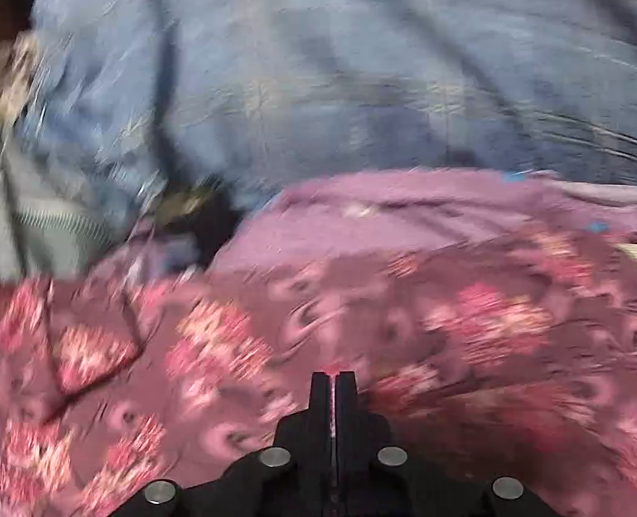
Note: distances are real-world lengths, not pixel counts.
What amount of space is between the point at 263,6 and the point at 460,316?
0.855 ft

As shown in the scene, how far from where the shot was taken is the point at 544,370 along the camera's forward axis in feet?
0.482

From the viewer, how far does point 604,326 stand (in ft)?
0.505

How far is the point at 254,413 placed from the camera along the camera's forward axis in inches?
6.18

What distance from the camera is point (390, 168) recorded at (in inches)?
10.50

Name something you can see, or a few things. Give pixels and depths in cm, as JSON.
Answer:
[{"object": "purple flowered cloth", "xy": [410, 199], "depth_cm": 25.9}]

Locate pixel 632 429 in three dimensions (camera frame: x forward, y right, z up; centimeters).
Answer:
(10.9, 14.1, -7.3)

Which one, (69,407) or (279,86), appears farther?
(279,86)

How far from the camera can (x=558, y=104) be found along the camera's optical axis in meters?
0.223

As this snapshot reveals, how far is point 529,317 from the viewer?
0.560 feet

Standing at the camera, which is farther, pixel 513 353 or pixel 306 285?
pixel 306 285

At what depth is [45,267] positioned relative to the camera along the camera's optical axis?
0.774 ft

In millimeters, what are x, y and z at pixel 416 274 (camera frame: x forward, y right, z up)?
(205, 55, -9)

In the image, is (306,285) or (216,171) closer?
(306,285)

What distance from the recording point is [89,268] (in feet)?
0.849

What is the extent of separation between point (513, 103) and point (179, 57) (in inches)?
10.46

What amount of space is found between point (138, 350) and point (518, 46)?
1.085 ft

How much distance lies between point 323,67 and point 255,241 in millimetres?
141
